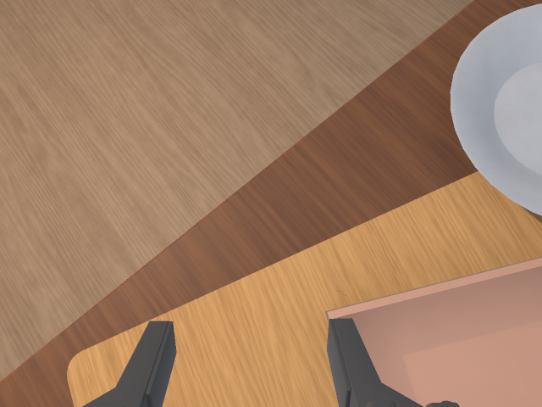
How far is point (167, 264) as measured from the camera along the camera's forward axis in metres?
0.27

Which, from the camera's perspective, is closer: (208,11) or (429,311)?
(429,311)

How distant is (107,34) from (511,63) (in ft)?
4.94

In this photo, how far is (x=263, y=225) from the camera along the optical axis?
27.3 centimetres

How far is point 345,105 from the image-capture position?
0.29 m

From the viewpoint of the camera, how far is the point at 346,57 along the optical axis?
1.32m

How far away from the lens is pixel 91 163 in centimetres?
131.2

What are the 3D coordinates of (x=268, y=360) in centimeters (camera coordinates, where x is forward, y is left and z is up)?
(24.9, 0.1, -10.1)

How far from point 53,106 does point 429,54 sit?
1.44 m

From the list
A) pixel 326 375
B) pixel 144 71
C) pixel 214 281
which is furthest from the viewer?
pixel 144 71

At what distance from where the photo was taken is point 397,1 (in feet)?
4.45

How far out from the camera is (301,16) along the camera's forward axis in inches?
54.37

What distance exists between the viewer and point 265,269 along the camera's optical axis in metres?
0.26

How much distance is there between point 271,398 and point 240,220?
0.12 m

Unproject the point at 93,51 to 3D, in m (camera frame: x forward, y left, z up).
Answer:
(1.432, 0.660, 0.565)

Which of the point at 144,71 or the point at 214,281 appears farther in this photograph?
the point at 144,71

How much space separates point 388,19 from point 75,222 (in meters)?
1.26
